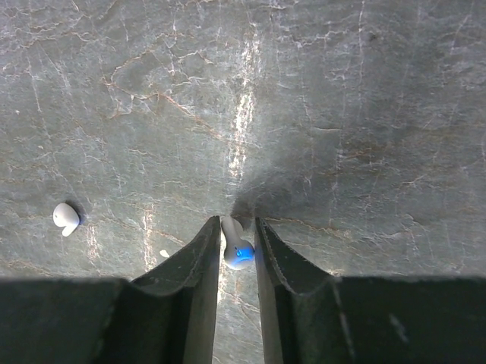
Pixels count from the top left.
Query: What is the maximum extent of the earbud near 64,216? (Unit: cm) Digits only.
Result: 2.1
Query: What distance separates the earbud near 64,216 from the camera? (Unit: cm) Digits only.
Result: 20.8
